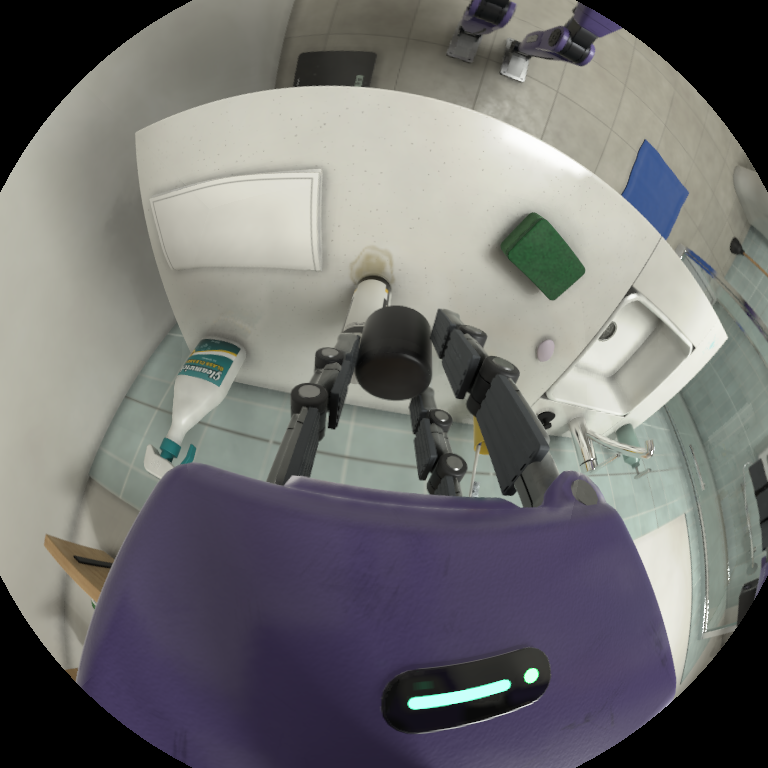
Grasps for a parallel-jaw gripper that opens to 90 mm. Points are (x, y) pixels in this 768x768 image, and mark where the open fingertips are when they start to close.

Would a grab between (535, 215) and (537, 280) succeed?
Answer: No

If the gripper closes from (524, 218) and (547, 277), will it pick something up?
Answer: No

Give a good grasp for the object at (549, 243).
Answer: [[518, 276], [564, 231]]

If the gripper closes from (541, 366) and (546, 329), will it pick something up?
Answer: Yes

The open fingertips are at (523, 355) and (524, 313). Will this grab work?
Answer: No

